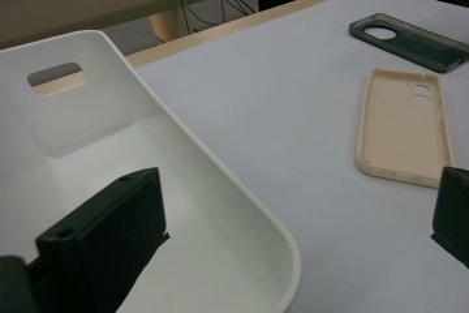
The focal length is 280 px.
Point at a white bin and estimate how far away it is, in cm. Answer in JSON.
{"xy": [94, 132], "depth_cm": 27.5}
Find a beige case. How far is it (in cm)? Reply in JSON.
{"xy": [405, 153], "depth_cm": 25.7}
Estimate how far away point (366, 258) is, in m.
0.189
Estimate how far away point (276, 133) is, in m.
0.282
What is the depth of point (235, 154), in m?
0.263
